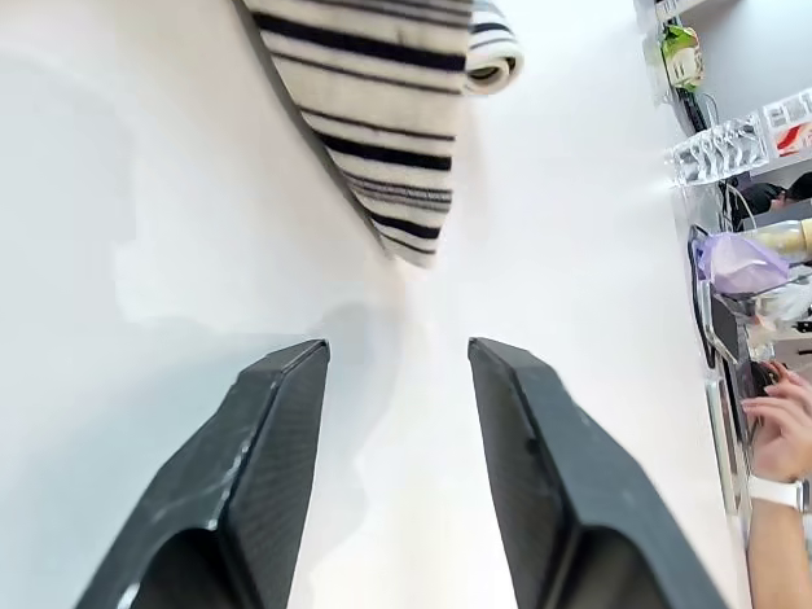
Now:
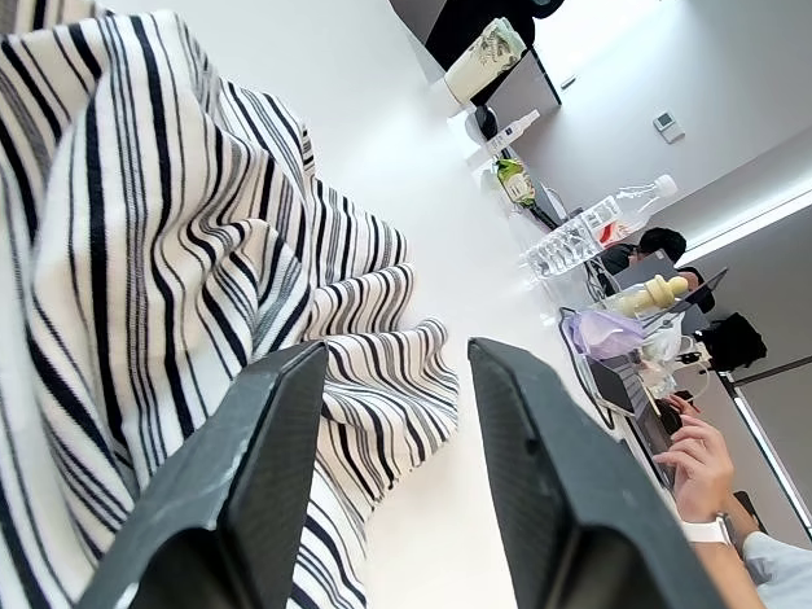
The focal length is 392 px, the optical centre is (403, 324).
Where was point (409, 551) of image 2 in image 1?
hidden
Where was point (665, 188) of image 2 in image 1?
out of view
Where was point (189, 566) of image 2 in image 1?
on the gripper
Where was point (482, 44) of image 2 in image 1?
out of view
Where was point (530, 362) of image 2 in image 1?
on the gripper
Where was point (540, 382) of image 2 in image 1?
on the gripper
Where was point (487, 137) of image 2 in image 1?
out of view
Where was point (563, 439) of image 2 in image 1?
on the gripper
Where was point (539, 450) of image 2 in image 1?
on the gripper
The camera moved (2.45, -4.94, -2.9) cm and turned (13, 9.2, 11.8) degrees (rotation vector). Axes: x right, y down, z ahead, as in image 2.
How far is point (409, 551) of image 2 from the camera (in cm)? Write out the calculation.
In image 1: hidden, so can't triangulate
Depth ≈ 18.1 cm
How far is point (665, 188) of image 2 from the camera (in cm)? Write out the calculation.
In image 1: out of view, so can't triangulate
Depth ≈ 59.4 cm
